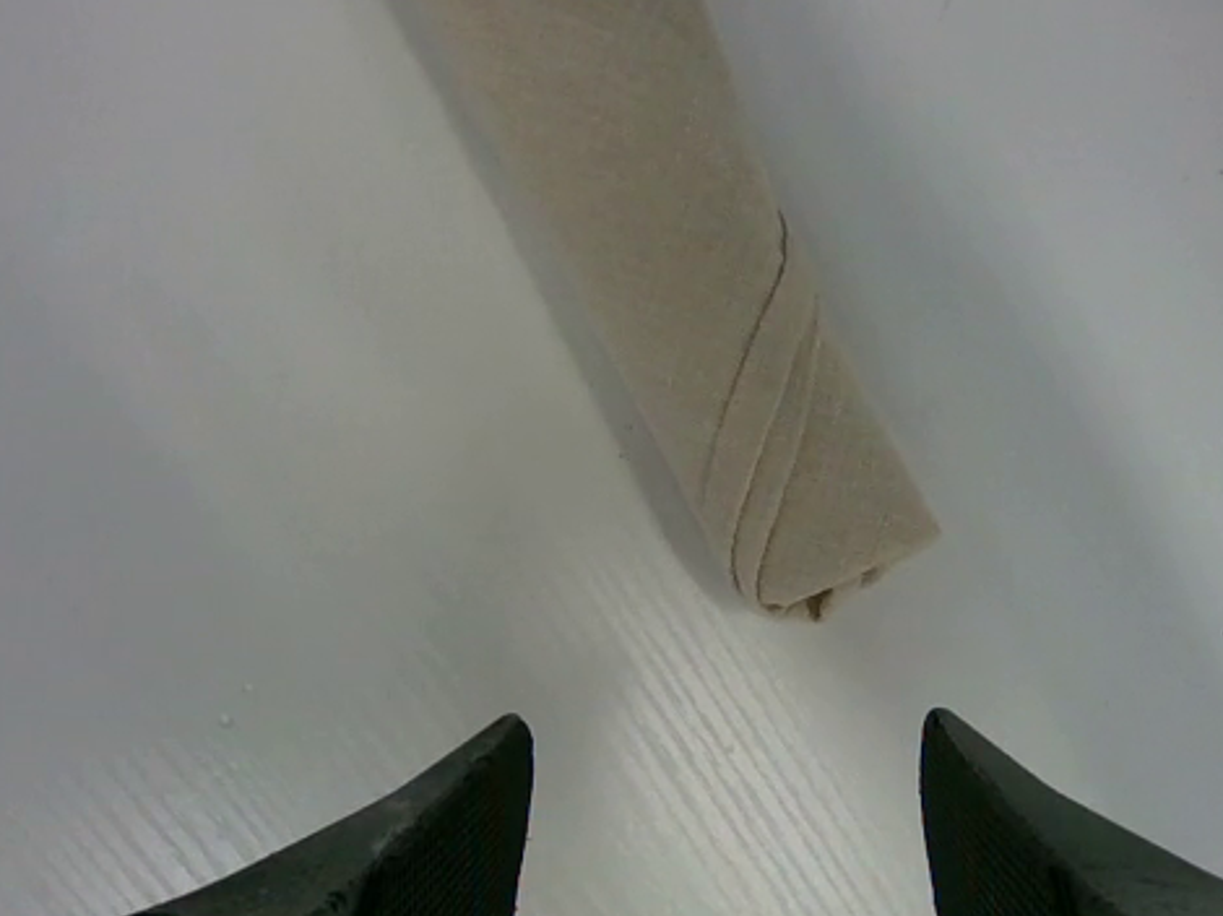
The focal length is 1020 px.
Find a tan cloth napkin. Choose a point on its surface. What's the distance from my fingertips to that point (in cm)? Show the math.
Where the fingertips would meet: pixel (715, 728), depth ≈ 14.9 cm
Tan cloth napkin: pixel (589, 74), depth ≈ 21.3 cm
Forward = object depth - fingertip depth = 21.3 - 14.9 = 6.4 cm
Right of the fingertips ≈ -2.7 cm
Down from the fingertips ≈ -12.9 cm
Straight-line distance = sqrt(forward^2 + right^2 + down^2) = sqrt(6.4^2 + (-2.7)^2 + (-12.9)^2) = 14.7 cm
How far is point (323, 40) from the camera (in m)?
0.230
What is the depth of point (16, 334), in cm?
21.2
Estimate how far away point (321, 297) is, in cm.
22.9
